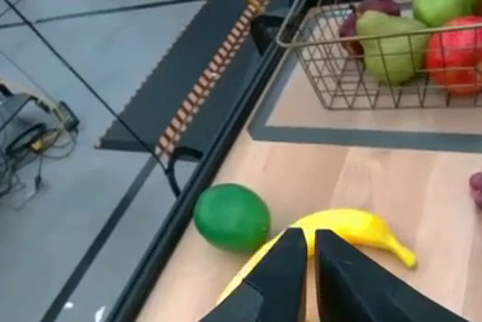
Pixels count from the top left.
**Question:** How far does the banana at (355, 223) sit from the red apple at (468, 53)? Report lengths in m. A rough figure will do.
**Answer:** My estimate is 0.21 m.

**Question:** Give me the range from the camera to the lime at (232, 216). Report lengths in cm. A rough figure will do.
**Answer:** It's 40 cm away.

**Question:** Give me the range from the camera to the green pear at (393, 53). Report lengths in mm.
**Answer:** Around 474 mm.

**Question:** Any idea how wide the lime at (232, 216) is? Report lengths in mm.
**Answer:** Roughly 76 mm.

